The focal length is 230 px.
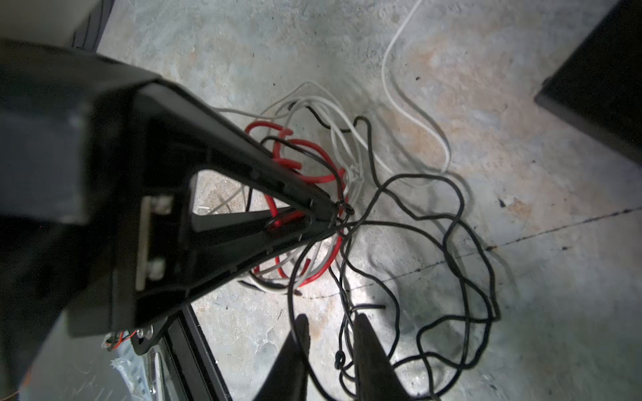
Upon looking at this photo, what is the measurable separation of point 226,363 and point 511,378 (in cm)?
18.0

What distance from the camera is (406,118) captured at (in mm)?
119

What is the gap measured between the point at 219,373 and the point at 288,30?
244 millimetres

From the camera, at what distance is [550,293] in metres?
0.091

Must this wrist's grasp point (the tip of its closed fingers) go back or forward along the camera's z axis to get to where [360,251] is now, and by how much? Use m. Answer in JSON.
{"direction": "forward", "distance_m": 0.033}

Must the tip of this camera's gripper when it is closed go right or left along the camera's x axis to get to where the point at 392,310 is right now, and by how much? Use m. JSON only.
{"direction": "right", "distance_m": 0.033}

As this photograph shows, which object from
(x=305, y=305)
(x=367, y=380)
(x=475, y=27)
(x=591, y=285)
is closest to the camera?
(x=367, y=380)

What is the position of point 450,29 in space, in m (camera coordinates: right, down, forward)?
(0.059, -0.078, 0.111)

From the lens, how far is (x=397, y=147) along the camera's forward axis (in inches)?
4.75

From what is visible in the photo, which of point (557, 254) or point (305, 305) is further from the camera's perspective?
point (305, 305)

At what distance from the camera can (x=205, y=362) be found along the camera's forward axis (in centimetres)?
18.1

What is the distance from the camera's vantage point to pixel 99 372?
0.839 feet

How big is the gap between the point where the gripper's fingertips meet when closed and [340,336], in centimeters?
4.4

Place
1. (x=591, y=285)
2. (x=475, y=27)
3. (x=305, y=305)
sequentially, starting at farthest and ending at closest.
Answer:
(x=305, y=305), (x=475, y=27), (x=591, y=285)

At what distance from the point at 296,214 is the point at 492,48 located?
114 millimetres

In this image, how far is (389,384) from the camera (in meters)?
0.062

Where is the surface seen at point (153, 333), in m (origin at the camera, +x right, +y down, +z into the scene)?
(-0.154, 0.112, 0.197)

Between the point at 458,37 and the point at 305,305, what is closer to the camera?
the point at 458,37

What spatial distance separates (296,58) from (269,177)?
111mm

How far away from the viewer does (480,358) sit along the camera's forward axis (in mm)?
101

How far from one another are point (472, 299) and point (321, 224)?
0.076 meters

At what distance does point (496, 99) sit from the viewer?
0.102m

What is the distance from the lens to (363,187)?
128 millimetres

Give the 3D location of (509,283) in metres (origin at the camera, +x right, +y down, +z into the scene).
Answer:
(0.077, 0.035, 0.097)

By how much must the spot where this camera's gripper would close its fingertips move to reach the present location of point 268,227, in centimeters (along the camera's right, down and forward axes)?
(-2.6, -3.8, 0.5)

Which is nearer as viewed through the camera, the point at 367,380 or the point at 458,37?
the point at 367,380

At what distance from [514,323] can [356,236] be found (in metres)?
0.077
